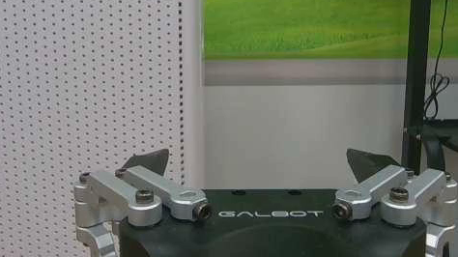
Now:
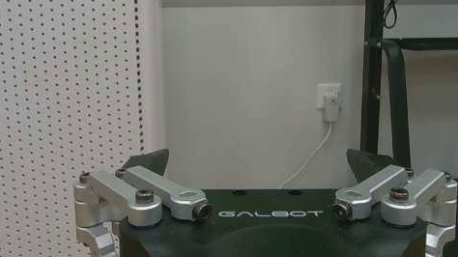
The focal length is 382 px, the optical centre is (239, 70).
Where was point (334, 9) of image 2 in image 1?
[374, 88]
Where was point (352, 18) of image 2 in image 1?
[392, 96]
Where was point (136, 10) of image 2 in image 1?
[181, 140]
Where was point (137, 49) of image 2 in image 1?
[181, 176]
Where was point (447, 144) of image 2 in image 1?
out of view
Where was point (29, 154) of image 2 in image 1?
out of view
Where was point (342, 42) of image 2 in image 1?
[381, 121]
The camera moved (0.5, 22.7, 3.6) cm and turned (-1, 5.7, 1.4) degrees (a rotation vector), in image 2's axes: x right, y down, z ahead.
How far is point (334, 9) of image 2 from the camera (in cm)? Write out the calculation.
Same point in image 1: (374, 88)
Lens distortion: small
Without the rotation = (374, 88) rotated by (1, -5.7, -1.4) degrees = (333, 78)
Shift in y = 78 - 9 = 69 px
Pixels from centre = 78 - 70 = 8 px
Depth = (focal length * move down - pixels from centre * move ahead) / shift = (382 * 22.7 - 8 * 3.6) / 69 = (8671.4 - 28.8) / 69 = 8642.6 / 69 = 125.3 cm
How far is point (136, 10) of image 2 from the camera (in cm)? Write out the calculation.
Same point in image 1: (181, 140)
Lens distortion: small
Without the rotation = (181, 140) rotated by (1, -5.7, -1.4) degrees = (143, 136)
Shift in y = 136 - 10 = 126 px
Pixels from centre = 136 - 70 = 66 px
Depth = (focal length * move down - pixels from centre * move ahead) / shift = (382 * 22.7 - 66 * 3.6) / 126 = (8671.4 - 237.6) / 126 = 8433.8 / 126 = 66.9 cm
